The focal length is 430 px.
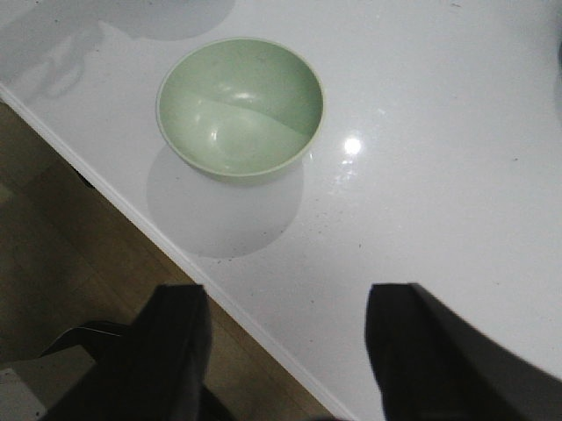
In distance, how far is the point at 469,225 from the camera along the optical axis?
35.5cm

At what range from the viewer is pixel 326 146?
15.30 inches

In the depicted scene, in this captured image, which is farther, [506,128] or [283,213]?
[506,128]

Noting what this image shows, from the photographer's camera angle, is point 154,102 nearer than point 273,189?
No

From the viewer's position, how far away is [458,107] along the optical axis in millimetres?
405

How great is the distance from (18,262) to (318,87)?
1.017 metres

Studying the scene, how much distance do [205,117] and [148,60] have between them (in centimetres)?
10.9

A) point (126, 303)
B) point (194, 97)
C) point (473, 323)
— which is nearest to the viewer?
point (473, 323)

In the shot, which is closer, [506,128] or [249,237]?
[249,237]

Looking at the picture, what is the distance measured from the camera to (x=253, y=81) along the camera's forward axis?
0.393 metres

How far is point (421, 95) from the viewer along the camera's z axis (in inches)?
16.20

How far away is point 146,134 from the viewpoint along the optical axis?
0.396m

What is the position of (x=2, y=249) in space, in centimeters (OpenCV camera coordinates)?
(-69.8, 11.9, 107.2)

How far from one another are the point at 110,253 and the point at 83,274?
2.92 inches

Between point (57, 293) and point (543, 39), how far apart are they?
3.481 feet

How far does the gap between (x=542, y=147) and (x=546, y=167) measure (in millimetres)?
20

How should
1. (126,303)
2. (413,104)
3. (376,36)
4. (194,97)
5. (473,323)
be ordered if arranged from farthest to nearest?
(126,303)
(376,36)
(413,104)
(194,97)
(473,323)

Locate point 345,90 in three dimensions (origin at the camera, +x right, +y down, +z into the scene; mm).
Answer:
(59, -107, 415)

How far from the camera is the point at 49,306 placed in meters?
1.012

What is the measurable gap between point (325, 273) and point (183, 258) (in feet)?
0.373

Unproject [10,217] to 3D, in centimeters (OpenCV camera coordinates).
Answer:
(-70.1, 4.0, 110.9)

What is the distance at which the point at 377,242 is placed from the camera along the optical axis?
1.147ft

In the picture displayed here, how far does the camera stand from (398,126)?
39.7 cm
